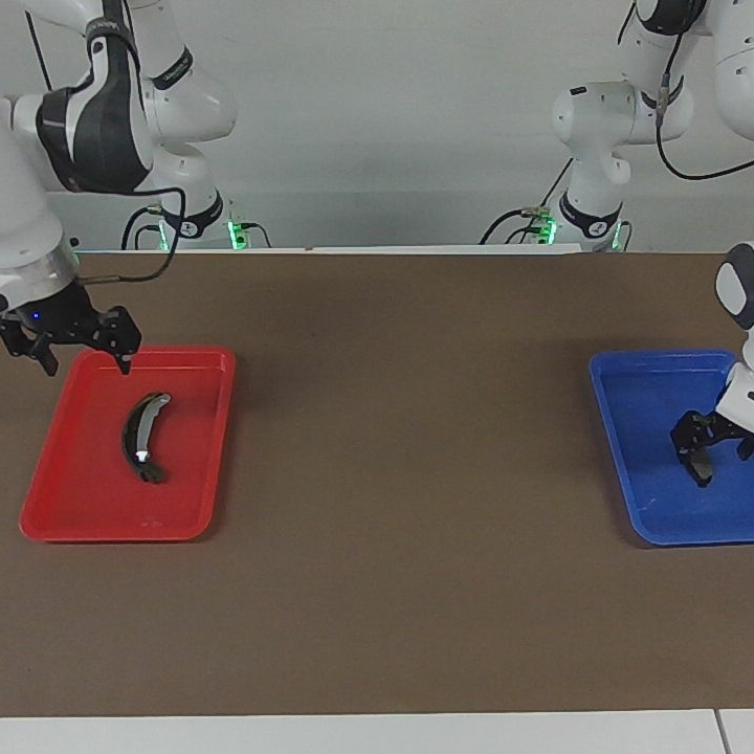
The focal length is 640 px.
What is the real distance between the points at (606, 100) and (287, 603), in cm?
96.3
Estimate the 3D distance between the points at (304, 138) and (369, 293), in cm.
78.0
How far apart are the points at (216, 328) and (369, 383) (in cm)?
29.5
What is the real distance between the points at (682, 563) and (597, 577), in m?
0.123
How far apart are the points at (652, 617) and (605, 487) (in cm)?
19.1
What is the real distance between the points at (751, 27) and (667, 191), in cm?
130.2
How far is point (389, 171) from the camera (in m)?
1.848
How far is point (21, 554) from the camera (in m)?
0.887
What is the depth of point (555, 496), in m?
0.954
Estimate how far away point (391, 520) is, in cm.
92.8
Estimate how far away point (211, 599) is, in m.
0.858
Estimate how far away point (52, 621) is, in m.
0.840
